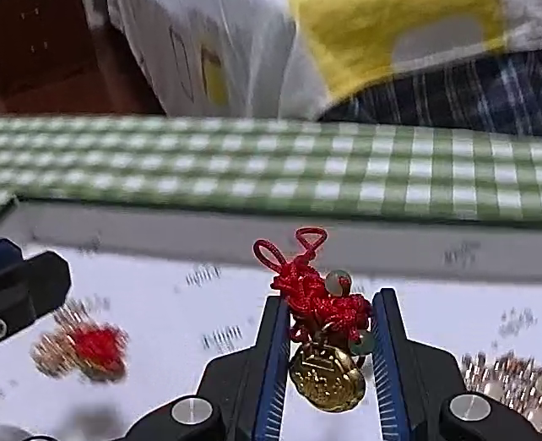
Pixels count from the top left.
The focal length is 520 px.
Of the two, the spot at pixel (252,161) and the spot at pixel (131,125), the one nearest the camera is the spot at pixel (252,161).
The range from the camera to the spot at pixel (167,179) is thirty-seven centimetres.
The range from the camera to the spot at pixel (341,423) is eighteen centimetres.
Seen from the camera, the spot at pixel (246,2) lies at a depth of forty-six centimetres.
